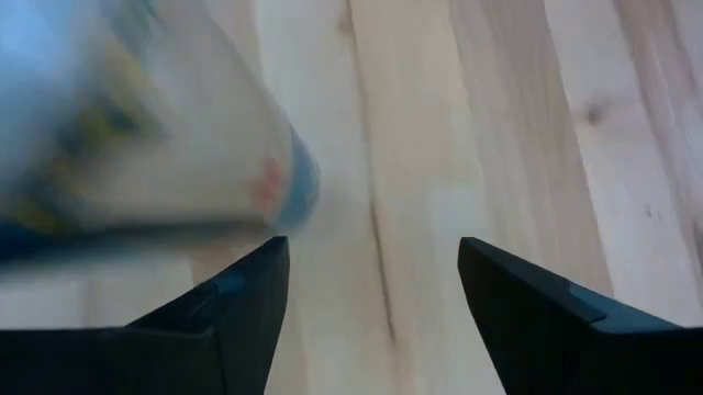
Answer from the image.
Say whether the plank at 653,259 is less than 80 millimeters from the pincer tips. no
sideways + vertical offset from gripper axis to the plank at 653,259 right 119 millimeters, down 21 millimeters
